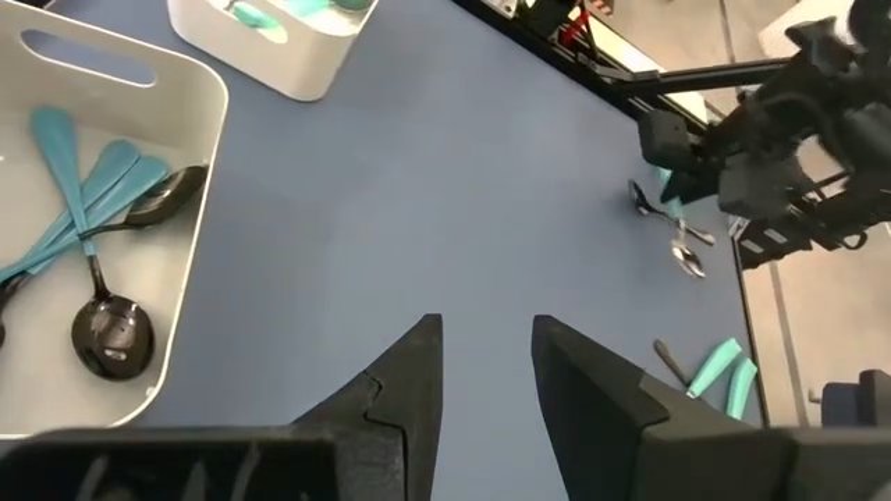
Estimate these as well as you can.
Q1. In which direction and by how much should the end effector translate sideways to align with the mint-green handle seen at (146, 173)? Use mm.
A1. Left 201 mm.

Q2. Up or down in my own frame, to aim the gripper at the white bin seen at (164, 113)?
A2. Up.

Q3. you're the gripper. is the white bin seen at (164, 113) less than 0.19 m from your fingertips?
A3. No.

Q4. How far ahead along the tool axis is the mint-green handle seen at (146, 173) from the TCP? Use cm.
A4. ~18.4 cm.

